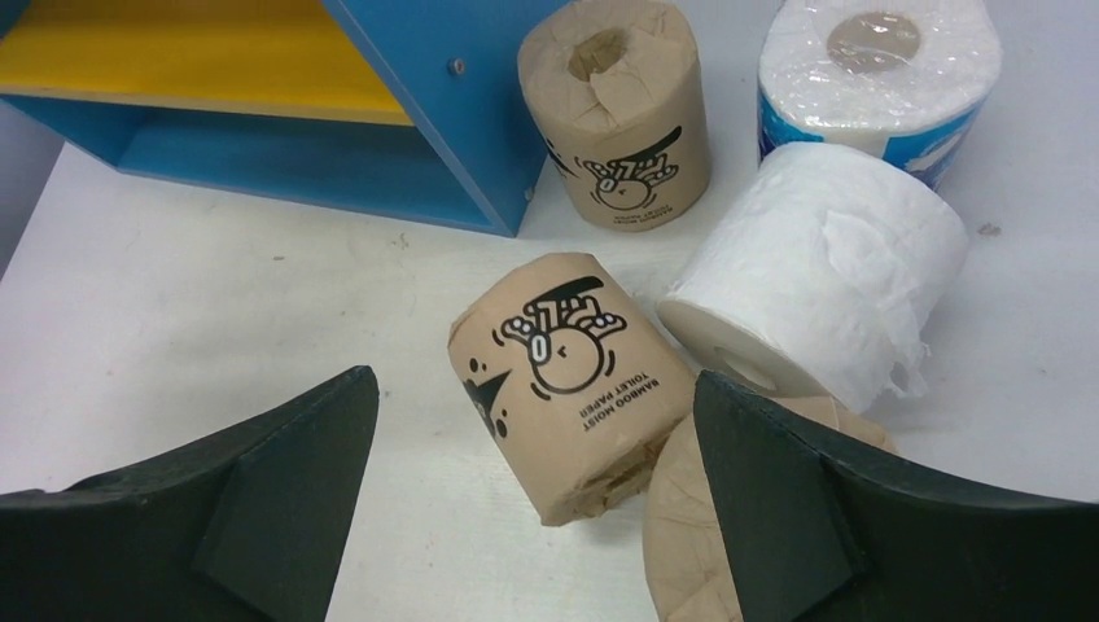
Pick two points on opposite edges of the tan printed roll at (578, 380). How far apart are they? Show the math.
True span ≈ 9.9 cm
Edges: (490, 433), (659, 333)
Apparent span = √((659 - 490)² + (433 - 333)²) = 196 px
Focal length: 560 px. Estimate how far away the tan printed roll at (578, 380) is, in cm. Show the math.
Depth = focal length · true span / apparent span = 560 · 9.9 / 196 = 28.3 cm
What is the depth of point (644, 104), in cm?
29.5
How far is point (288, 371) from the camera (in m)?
0.447
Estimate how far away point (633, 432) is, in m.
0.248
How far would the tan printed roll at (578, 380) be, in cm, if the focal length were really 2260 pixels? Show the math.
Depth = focal length · true span / apparent span = 2260 · 9.9 / 196 = 114.2 cm
